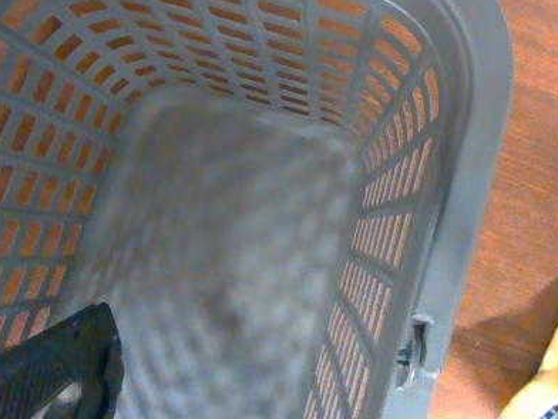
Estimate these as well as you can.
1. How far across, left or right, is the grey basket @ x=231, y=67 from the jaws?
9.2 cm left
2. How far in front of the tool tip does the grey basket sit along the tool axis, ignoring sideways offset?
28.7 cm
